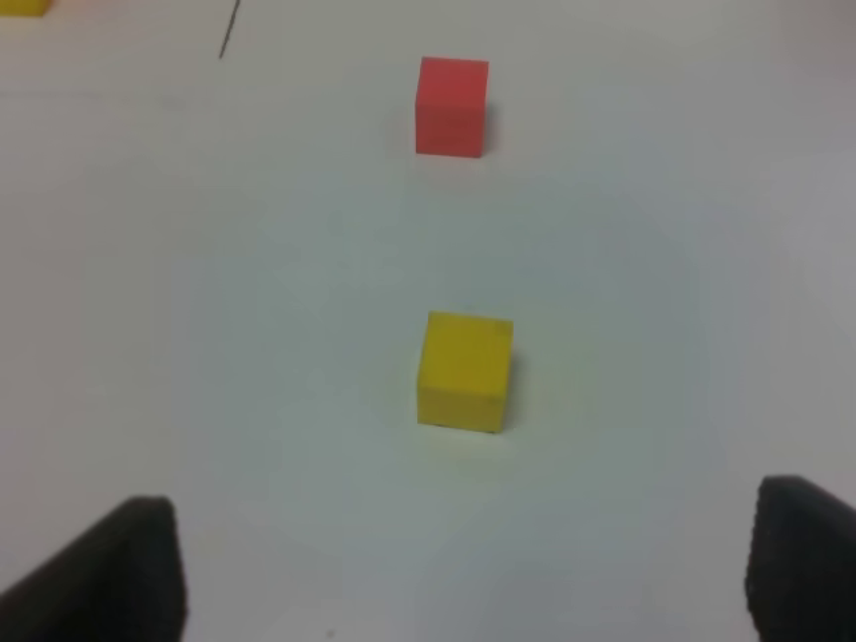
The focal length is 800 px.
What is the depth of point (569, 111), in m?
0.516
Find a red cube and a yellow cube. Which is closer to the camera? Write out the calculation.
Red cube: pixel (452, 104), depth ≈ 46.6 cm
Yellow cube: pixel (466, 371), depth ≈ 36.1 cm
Comparison: 36.1 < 46.6
Closer to the camera: yellow cube
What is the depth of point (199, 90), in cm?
53.5
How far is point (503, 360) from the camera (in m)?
0.364
